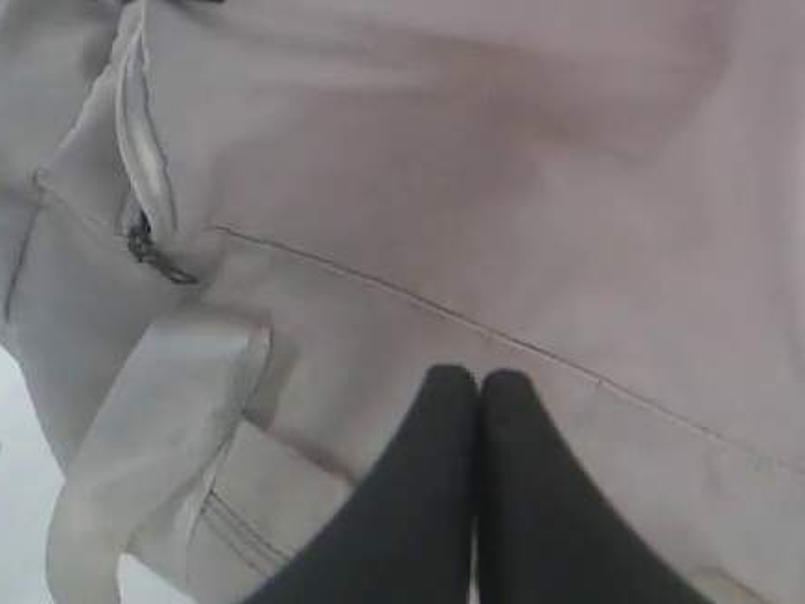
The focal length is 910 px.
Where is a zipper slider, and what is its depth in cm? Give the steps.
Location: (142, 249)
Edges: (132, 227), (178, 284)
Size in pixels = √((178 - 132)² + (284 - 227)²) = 73 px
Real size ≈ 3.0 cm
Distance from the camera = focal length × real size / size in pixels = 910 × 3.0 / 73 = 37.4 cm
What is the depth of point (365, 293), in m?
0.357
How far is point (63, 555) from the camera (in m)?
0.338
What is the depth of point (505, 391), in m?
0.109
